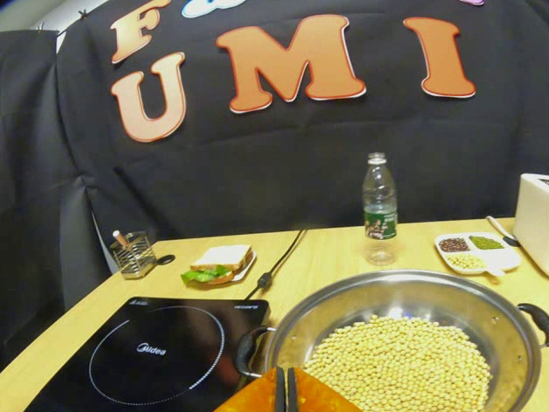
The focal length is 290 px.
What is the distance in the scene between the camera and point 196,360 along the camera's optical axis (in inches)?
9.68

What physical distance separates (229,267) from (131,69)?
30.54 inches

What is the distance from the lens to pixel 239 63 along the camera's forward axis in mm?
662

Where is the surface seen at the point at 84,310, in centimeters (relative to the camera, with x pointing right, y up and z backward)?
(-40.0, -22.3, -44.0)

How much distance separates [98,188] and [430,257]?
3.298 ft

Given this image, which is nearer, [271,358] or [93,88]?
[271,358]

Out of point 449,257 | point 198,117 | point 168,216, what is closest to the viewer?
point 449,257

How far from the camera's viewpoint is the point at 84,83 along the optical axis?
2.279ft

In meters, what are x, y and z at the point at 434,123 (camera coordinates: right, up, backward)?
(0.403, 0.259, -0.609)

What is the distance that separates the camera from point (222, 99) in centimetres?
70.9

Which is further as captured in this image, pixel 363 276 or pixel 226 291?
pixel 226 291

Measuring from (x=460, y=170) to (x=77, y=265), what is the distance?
3.908 ft

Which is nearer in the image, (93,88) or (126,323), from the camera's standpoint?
(126,323)

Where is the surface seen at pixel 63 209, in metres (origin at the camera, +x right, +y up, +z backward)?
(-0.706, 0.024, -0.740)

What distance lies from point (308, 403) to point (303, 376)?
2.7cm

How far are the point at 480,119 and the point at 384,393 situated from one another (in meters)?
0.747

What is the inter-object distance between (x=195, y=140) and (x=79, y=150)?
0.443 metres

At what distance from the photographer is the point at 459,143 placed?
60.3cm

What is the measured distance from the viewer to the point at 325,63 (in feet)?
2.039

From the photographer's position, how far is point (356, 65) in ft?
1.994

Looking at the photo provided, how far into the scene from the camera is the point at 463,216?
25.83 inches

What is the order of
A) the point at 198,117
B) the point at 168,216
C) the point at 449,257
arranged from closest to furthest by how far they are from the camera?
the point at 449,257 → the point at 198,117 → the point at 168,216

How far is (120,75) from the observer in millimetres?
713
